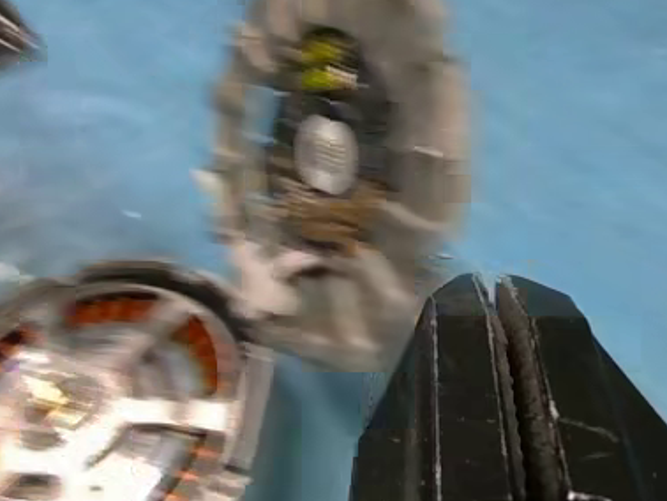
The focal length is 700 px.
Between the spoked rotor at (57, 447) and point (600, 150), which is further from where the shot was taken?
Point (600, 150)

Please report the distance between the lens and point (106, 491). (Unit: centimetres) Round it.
Approximately 15 centimetres

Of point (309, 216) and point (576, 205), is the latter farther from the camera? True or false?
True

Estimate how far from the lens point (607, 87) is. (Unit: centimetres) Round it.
Approximately 27 centimetres

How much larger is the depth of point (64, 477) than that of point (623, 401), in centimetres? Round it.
Approximately 9 centimetres

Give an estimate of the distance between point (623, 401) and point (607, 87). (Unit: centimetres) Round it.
Approximately 23 centimetres

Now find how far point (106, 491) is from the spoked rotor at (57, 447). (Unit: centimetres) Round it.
Approximately 2 centimetres

